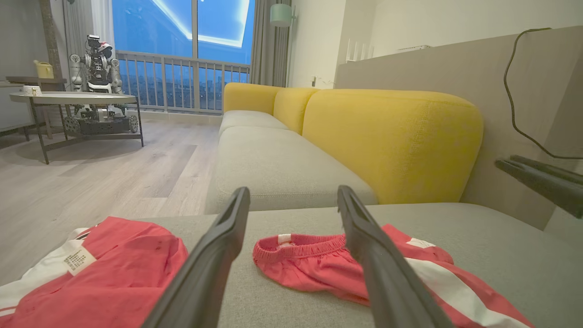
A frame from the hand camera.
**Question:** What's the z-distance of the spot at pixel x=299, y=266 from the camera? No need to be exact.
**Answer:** 304 millimeters

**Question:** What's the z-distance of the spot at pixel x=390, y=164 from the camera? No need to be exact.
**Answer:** 726 millimeters

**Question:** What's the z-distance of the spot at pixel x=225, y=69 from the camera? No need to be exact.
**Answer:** 3338 millimeters

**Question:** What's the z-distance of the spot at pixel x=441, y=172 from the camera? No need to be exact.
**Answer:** 693 millimeters

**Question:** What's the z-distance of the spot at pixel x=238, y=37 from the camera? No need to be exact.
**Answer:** 3301 millimeters

